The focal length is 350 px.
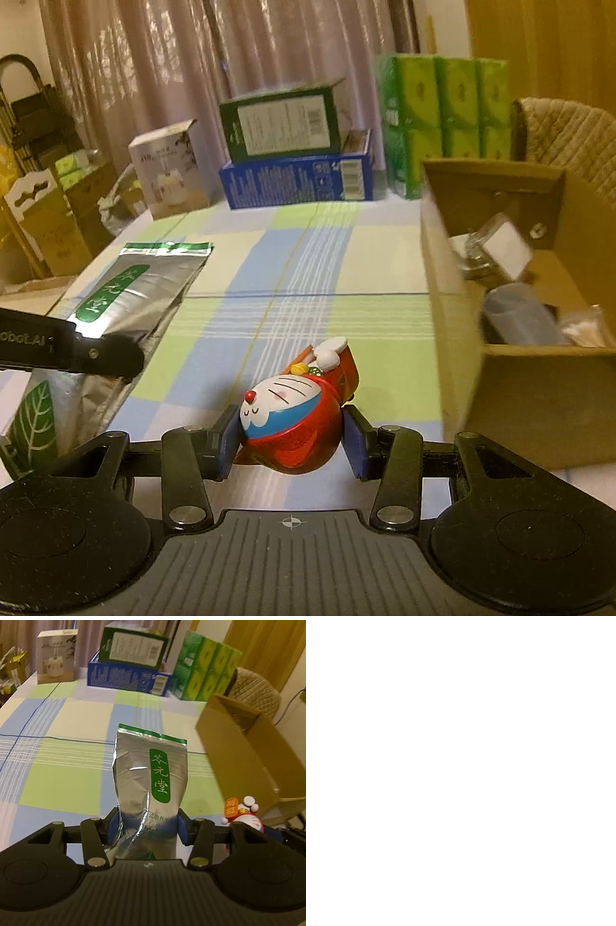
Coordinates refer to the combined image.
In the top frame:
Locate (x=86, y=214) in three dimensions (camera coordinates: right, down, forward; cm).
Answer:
(-84.1, -37.3, 114.2)

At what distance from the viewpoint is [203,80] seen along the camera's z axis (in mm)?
1369

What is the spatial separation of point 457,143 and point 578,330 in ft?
1.363

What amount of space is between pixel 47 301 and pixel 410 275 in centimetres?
129.6

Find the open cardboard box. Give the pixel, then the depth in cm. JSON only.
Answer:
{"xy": [553, 393], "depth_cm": 15.7}

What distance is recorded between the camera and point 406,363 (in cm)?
32.5

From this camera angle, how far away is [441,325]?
0.958 ft

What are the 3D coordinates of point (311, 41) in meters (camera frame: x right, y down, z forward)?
(0.032, -1.164, 1.233)

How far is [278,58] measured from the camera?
50.51 inches

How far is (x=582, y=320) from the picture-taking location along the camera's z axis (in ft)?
0.964

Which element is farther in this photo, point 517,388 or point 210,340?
point 210,340

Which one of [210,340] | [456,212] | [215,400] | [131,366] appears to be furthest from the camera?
[456,212]

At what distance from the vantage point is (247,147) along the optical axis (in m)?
0.594

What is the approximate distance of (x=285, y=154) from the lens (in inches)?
23.37

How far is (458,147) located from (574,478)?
1.835 feet

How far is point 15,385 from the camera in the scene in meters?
0.370

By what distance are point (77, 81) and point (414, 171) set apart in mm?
1979

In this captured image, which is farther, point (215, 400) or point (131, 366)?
point (215, 400)
